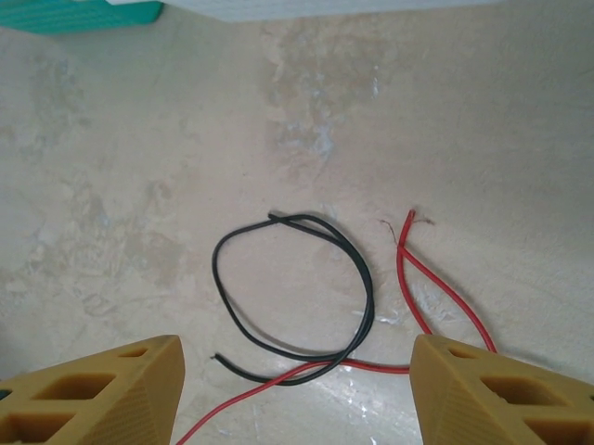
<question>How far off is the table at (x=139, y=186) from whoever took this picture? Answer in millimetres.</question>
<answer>309</answer>
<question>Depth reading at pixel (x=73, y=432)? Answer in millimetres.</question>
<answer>54</answer>
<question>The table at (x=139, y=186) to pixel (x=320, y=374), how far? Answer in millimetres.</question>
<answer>212</answer>
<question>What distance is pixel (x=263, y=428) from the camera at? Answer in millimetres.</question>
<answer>236</answer>
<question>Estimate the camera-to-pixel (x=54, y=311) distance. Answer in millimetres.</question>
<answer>364</answer>
